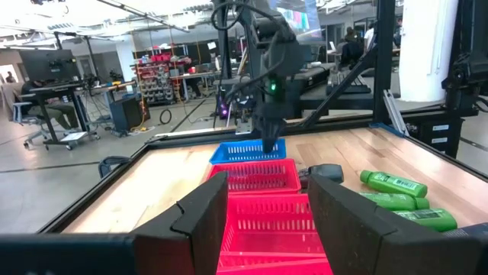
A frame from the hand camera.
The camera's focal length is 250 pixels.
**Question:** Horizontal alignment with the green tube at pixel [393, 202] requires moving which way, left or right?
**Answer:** right

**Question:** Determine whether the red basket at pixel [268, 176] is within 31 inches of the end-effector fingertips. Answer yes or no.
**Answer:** yes

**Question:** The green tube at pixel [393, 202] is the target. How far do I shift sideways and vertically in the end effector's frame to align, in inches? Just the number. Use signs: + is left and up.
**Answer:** (-8.8, -6.7)

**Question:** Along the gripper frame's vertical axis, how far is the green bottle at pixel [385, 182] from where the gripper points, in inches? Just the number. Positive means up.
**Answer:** -6.6

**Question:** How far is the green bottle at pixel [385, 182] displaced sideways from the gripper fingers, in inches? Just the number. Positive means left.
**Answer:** -9.4

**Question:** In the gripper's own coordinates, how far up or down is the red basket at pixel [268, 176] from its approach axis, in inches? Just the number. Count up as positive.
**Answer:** -7.5

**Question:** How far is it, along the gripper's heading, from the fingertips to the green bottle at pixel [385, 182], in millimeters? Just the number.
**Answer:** 292

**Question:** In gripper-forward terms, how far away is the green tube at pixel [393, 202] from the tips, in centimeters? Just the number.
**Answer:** 23.7

